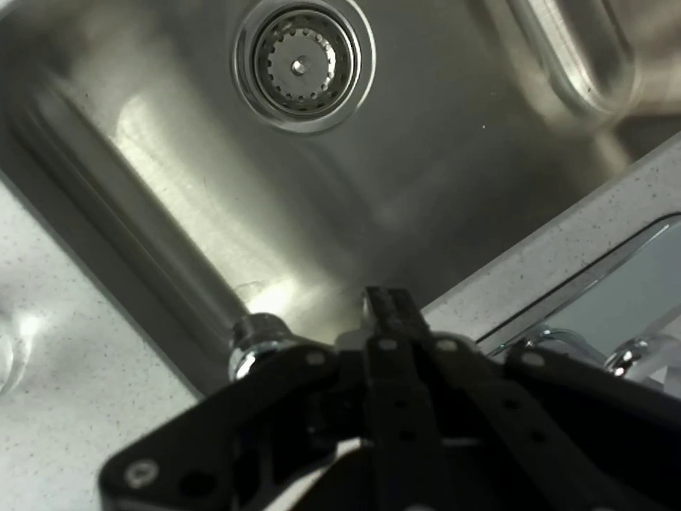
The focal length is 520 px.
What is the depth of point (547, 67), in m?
0.426
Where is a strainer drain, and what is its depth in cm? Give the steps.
Location: (303, 61)
Opposite edges: (252, 63), (354, 63)
Size in the image = 354 − 252 = 102 px
True size ≈ 8.4 cm
Distance from the camera = focal length × true size ÷ size in the image = 520 × 8.4 ÷ 102 = 42.8 cm
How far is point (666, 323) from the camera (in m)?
0.340
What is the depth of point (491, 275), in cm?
32.1
